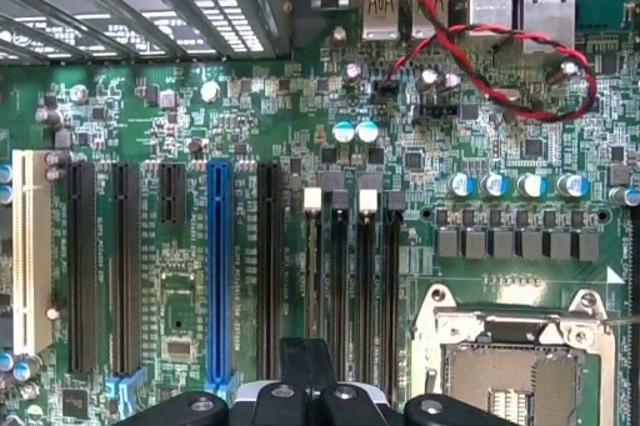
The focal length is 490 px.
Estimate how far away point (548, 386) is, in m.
0.192
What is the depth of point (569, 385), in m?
0.191
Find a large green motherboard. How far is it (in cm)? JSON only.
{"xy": [188, 171], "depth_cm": 21.1}
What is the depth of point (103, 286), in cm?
21.5
